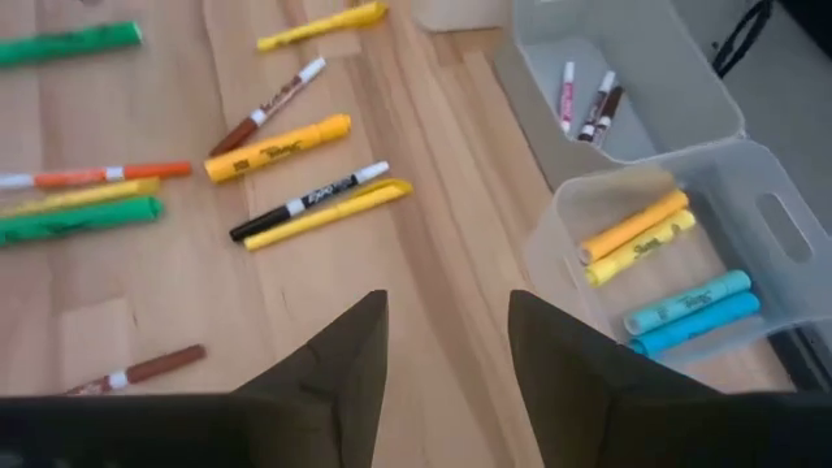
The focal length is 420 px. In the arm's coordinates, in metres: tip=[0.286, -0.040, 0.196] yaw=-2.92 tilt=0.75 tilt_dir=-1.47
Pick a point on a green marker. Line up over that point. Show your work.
Green marker: pixel (42, 47)
Spot straight below the gripper: (393, 372)
Offset right in the image ≈ -0.297 m
Offset up in the image ≈ 0.250 m
Image right, in the arm's axes = (cos(yaw), sin(yaw)) = (cos(-2.92), sin(-2.92)) = (-0.976, -0.220)
Image up, in the arm's axes = (-sin(yaw), cos(yaw)) = (0.220, -0.976)
Move = offset right * image right + offset up * image up = -0.297 * (-0.976, -0.220) + 0.250 * (0.220, -0.976) = (0.345, -0.179) m
New position = tip + move = (0.286, -0.040) + (0.345, -0.179) = (0.631, -0.219) m
Distance to move = sqrt(0.345^2 + (-0.179)^2) = 0.389 m
Lined up to begin with (within 0.02 m)? 0.389 >= 0.02, so no
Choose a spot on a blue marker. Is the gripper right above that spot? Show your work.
Blue marker: pixel (666, 311)
Spot straight below the gripper: (393, 372)
Offset right in the image ≈ 0.210 m
Offset up in the image ≈ 0.046 m
Image right, in the arm's axes = (cos(yaw), sin(yaw)) = (cos(-2.92), sin(-2.92)) = (-0.976, -0.220)
Image up, in the arm's axes = (-sin(yaw), cos(yaw)) = (0.220, -0.976)
Move = offset right * image right + offset up * image up = 0.210 * (-0.976, -0.220) + 0.046 * (0.220, -0.976) = (-0.195, -0.091) m
New position = tip + move = (0.286, -0.040) + (-0.195, -0.091) = (0.091, -0.131) m
Distance to move = sqrt((-0.195)^2 + (-0.091)^2) = 0.215 m
Lined up (within 0.02 m)? 0.215 >= 0.02, so no
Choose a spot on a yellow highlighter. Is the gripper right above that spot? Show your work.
Yellow highlighter: pixel (388, 189)
Spot straight below the gripper: (393, 372)
Offset right in the image ≈ -0.008 m
Offset up in the image ≈ 0.142 m
Image right, in the arm's axes = (cos(yaw), sin(yaw)) = (cos(-2.92), sin(-2.92)) = (-0.976, -0.220)
Image up, in the arm's axes = (-sin(yaw), cos(yaw)) = (0.220, -0.976)
Move = offset right * image right + offset up * image up = -0.008 * (-0.976, -0.220) + 0.142 * (0.220, -0.976) = (0.039, -0.137) m
New position = tip + move = (0.286, -0.040) + (0.039, -0.137) = (0.325, -0.177) m
Distance to move = sqrt(0.039^2 + (-0.137)^2) = 0.142 m
Lined up (within 0.02 m)? 0.142 >= 0.02, so no
